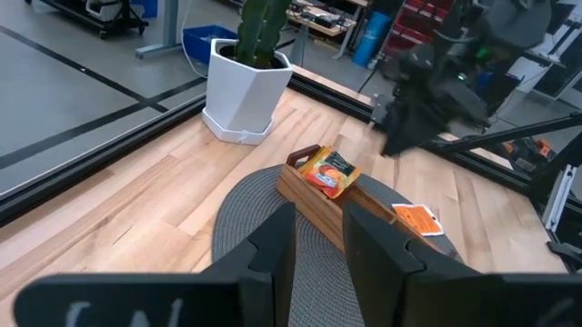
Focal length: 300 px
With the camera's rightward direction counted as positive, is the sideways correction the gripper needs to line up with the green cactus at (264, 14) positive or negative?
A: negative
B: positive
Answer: A
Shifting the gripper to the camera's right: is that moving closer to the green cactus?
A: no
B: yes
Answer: A
